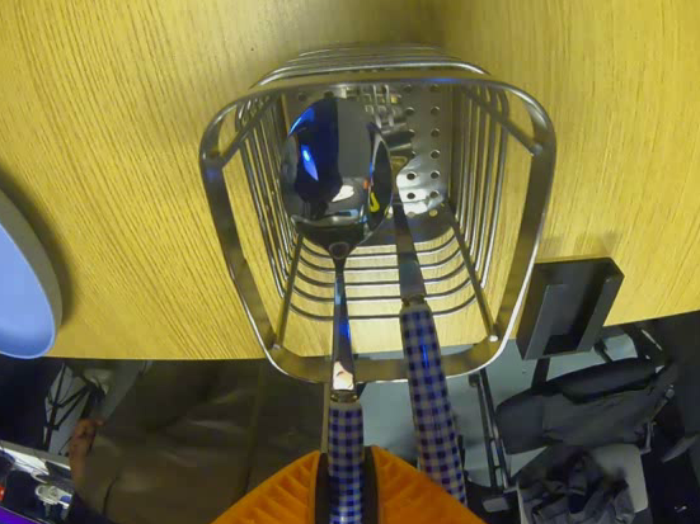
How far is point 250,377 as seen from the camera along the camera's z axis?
507 mm

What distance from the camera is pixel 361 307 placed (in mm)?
262

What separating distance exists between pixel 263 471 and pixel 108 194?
331 mm

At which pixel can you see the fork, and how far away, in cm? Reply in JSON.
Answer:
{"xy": [431, 395], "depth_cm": 11.8}

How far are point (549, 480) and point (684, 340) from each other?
0.571 metres

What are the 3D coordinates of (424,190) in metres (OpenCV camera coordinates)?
(0.036, -0.040, 0.196)

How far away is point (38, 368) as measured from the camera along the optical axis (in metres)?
1.415

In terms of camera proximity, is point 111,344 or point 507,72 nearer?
point 507,72

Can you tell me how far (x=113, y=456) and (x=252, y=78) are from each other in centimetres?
45.1

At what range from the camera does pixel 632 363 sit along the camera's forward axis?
2.803 ft

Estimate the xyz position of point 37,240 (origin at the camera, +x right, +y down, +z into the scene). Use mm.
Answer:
(-198, -20, 211)

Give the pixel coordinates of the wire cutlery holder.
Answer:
(233,236)

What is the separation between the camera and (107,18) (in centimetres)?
14.2

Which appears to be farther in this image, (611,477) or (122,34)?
(611,477)

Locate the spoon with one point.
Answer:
[336,173]

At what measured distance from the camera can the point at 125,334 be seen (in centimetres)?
28.8

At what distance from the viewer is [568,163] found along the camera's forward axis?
185 millimetres

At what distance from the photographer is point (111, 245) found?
233mm

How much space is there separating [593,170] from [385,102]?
0.115 m

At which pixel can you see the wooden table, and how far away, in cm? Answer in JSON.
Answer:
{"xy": [619, 58], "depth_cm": 14.4}

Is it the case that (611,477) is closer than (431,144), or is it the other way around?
(431,144)
